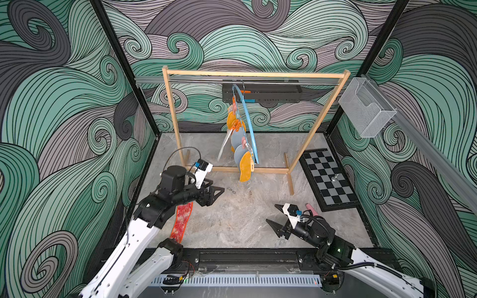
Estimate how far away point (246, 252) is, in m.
0.777
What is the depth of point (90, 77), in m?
0.704
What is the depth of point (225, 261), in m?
0.756
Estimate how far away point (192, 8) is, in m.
0.752
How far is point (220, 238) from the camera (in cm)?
81.0
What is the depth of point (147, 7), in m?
0.750
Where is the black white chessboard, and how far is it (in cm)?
(330, 188), 92.5 cm
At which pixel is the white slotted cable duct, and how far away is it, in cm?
(189, 280), 71.1 cm
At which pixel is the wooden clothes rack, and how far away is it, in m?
(288, 169), 0.991 m
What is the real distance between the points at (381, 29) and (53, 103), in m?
1.300
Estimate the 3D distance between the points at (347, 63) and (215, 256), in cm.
112.5
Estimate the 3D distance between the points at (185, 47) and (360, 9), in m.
0.770
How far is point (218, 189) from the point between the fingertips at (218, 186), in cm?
5.5
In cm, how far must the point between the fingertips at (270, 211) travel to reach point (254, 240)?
17.2
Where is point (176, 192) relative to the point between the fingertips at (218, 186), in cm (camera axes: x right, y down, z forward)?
-11.6, -1.2, -13.7
